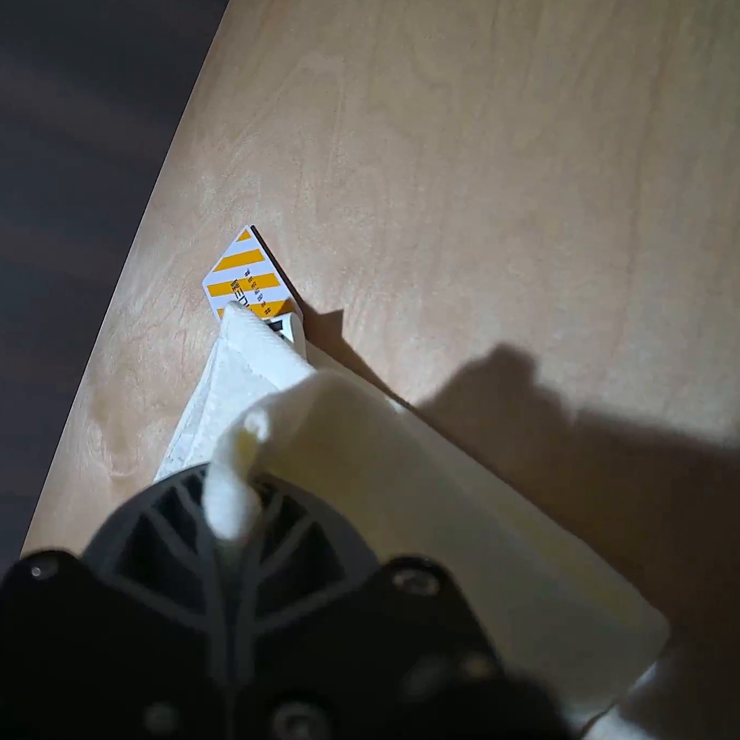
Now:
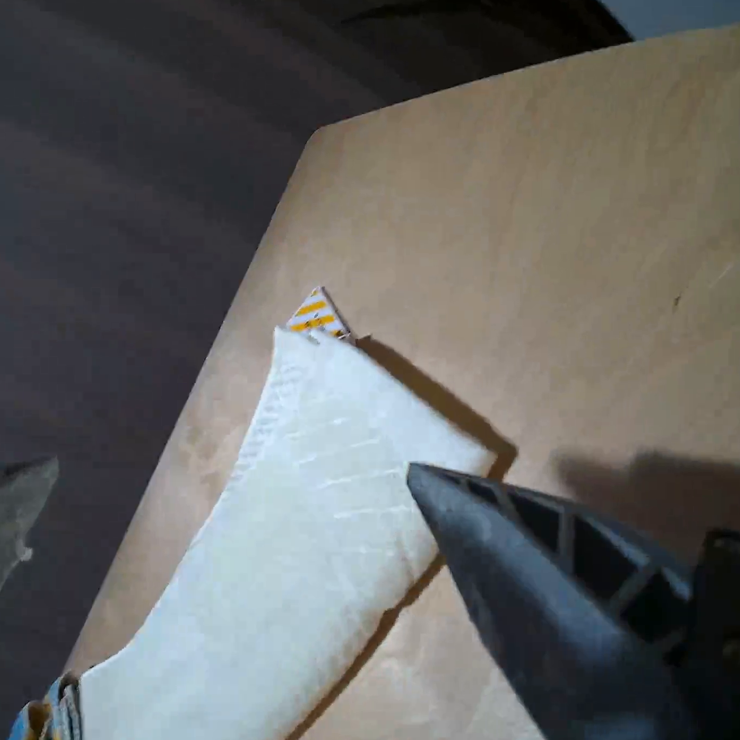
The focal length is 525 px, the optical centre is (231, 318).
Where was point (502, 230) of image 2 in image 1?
[640, 150]
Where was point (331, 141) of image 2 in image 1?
out of view
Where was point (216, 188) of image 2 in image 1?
[112, 63]
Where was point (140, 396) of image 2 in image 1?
[44, 321]
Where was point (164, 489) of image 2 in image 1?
[69, 478]
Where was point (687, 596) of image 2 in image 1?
on the gripper
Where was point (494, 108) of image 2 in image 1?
out of view
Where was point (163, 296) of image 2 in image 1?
[59, 202]
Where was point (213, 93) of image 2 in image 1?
out of view
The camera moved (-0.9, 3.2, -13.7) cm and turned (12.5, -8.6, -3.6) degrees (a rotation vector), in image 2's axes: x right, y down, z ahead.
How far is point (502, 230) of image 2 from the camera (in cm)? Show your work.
Match in image 1: (640, 150)
Lens distortion: too large to triangulate
Depth ≈ 24.3 cm
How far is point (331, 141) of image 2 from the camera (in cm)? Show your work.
Match in image 1: out of view, so can't triangulate
Depth ≈ 47.3 cm
